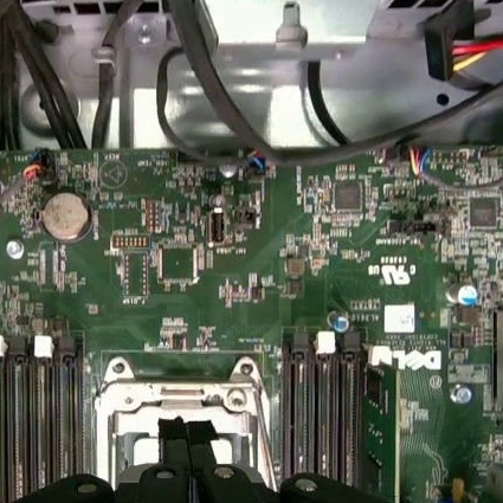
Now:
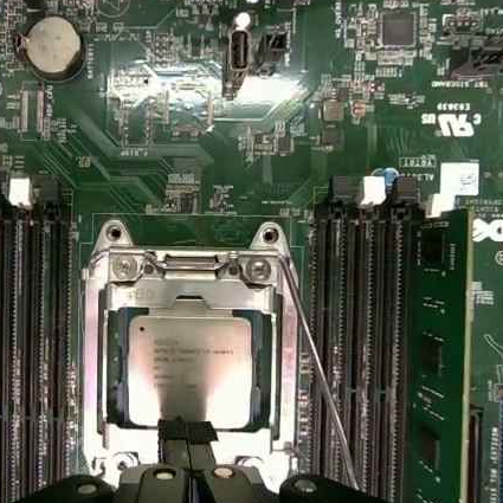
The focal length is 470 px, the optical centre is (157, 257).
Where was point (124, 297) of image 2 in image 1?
[129, 423]
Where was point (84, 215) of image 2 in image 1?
[94, 353]
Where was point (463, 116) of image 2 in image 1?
[401, 267]
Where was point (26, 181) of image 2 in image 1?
[48, 338]
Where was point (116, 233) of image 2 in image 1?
[121, 368]
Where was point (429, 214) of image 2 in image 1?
[370, 360]
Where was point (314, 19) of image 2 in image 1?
[279, 189]
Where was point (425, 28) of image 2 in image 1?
[369, 196]
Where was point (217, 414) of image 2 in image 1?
out of view
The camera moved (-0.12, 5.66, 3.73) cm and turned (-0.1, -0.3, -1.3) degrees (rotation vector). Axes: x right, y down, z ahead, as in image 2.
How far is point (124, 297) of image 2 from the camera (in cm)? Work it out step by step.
Same point in image 1: (129, 423)
Lens distortion: small
Corrected for the turn = (129, 423) rotated by (0.1, 0.3, 1.3) degrees = (128, 421)
Shift in y = 421 − 297 = 124 px
Pixels from centre = 421 − 257 = 164 px
Depth = (focal length × move down − pixels from centre × move ahead) / shift = (470 × 5.66 − 164 × 3.73) / 124 = (2660.2 − 611.72) / 124 = 2048.48 / 124 = 16.5 cm
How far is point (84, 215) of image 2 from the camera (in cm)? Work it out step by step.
Same point in image 1: (94, 353)
Lens distortion: small
Corrected for the turn = (94, 353) rotated by (0.1, 0.3, 1.3) degrees = (94, 351)
Shift in y = 351 − 215 = 136 px
Pixels from centre = 351 − 257 = 94 px
Depth = (focal length × move down − pixels from centre × move ahead) / shift = (470 × 5.66 − 94 × 3.73) / 136 = (2660.2 − 350.62) / 136 = 2309.58 / 136 = 17.0 cm
